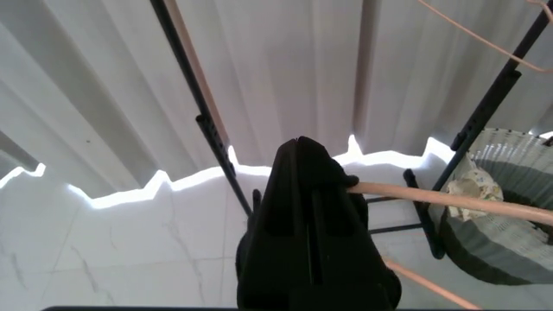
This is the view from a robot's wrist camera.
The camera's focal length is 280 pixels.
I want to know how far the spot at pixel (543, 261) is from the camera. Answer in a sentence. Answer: From the look of it, the spot at pixel (543, 261) is 75.7 centimetres from the camera.
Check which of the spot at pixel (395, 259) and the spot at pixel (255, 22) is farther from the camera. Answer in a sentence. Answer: Between the spot at pixel (395, 259) and the spot at pixel (255, 22), the object deeper in the scene is the spot at pixel (395, 259).
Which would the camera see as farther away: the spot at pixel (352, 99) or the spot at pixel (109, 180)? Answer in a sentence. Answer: As for the spot at pixel (352, 99) and the spot at pixel (109, 180), the farther away is the spot at pixel (109, 180).
